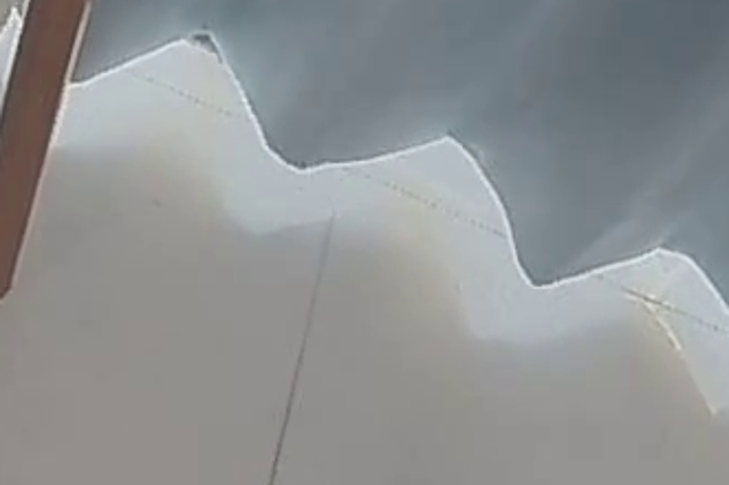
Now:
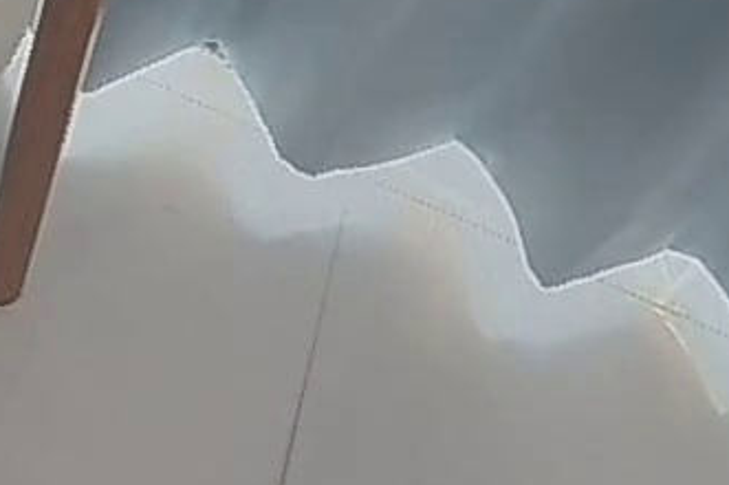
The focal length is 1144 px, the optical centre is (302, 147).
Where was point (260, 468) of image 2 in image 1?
[250, 465]
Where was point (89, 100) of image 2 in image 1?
[76, 93]
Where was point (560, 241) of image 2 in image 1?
[551, 238]
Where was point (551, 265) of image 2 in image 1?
[542, 263]
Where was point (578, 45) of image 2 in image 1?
[570, 39]
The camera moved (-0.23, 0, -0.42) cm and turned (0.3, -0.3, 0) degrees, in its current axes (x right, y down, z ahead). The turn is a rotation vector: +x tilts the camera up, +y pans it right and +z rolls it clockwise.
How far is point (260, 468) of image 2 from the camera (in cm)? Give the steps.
Same point in image 1: (250, 465)
Lens distortion: small
Without the rotation = (250, 465) rotated by (-0.3, 0.3, 0) degrees = (256, 471)
Parallax in x = 256 - 260 = -4 px, too small to triangulate
Estimated depth ≈ 66.1 cm
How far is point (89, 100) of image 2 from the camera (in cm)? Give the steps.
Same point in image 1: (76, 93)
Lens distortion: small
Without the rotation = (76, 93) rotated by (-0.3, 0.3, 0) degrees = (82, 99)
Parallax in x = 82 - 89 = -7 px, too small to triangulate
Estimated depth ≈ 80.1 cm
